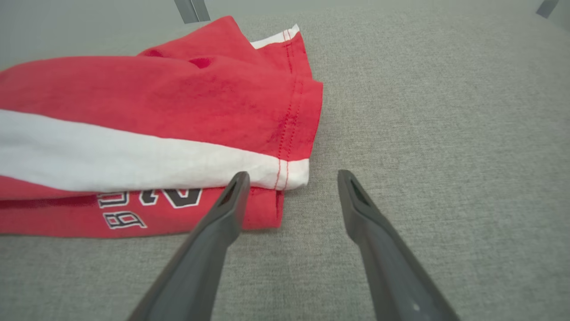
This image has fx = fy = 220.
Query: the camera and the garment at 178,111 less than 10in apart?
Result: yes
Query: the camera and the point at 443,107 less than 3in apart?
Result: no
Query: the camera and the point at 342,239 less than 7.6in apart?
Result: yes
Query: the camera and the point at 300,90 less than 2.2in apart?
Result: no
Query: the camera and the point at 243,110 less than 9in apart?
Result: yes
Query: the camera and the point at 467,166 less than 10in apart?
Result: yes
